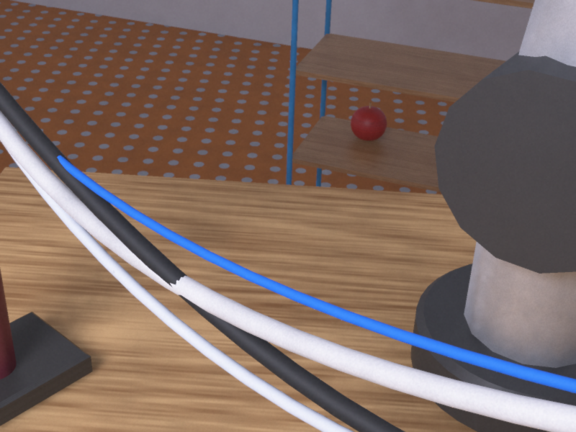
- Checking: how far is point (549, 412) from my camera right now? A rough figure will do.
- approximately 9in
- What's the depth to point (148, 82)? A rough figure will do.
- approximately 96in
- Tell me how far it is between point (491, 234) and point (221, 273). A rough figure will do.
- approximately 8in
